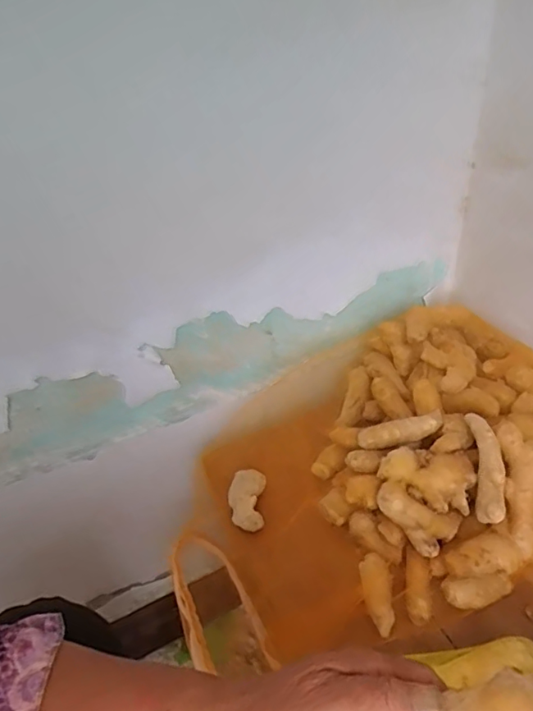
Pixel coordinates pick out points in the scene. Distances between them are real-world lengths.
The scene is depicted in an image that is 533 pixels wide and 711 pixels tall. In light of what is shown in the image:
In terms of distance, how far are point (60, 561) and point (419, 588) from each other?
51.0 centimetres

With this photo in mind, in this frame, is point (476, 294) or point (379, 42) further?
point (476, 294)

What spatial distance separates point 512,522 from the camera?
1.532ft

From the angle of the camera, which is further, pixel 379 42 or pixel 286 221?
pixel 286 221

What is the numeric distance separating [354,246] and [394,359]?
5.95 inches

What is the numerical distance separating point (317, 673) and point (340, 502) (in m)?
0.255

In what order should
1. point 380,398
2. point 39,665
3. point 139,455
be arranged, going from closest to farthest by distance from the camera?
1. point 39,665
2. point 380,398
3. point 139,455

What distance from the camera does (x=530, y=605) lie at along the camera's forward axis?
1.490 feet

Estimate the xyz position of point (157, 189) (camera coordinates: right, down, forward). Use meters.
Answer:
(-0.082, -0.124, 0.398)

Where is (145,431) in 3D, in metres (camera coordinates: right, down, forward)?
(-0.152, 0.095, 0.666)

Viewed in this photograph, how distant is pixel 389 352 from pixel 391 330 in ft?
0.112

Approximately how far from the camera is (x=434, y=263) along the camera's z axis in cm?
71.7

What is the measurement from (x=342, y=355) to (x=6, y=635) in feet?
1.654

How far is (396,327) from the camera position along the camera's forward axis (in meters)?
0.664

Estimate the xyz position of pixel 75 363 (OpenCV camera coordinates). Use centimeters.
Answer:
(-20.9, 0.9, 58.1)

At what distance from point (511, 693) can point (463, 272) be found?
1.924ft

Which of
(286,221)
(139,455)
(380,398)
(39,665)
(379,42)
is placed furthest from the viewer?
(139,455)

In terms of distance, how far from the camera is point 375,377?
25.12 inches

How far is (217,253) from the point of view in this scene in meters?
0.537

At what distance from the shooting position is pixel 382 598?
44.2 cm

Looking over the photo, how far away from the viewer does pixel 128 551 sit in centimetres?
77.1

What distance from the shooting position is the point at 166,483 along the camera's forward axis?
2.425 feet

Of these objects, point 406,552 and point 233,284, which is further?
point 233,284
